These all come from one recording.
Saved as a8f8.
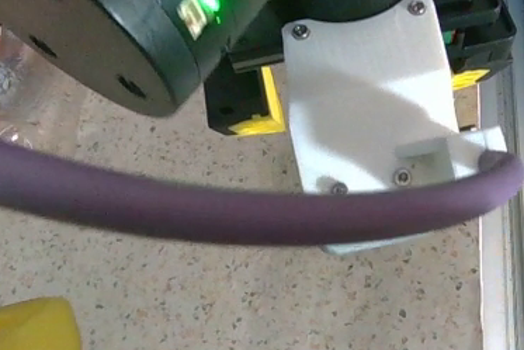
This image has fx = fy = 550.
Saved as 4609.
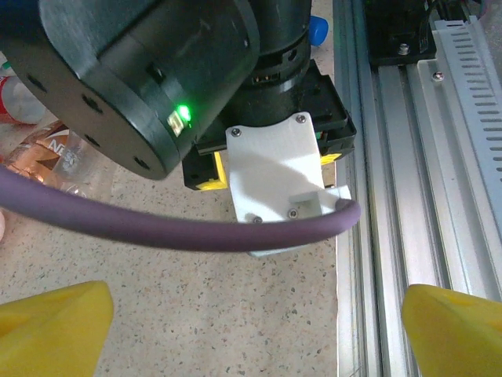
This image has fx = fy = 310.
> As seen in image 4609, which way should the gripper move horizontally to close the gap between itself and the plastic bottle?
left
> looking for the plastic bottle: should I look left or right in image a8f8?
left
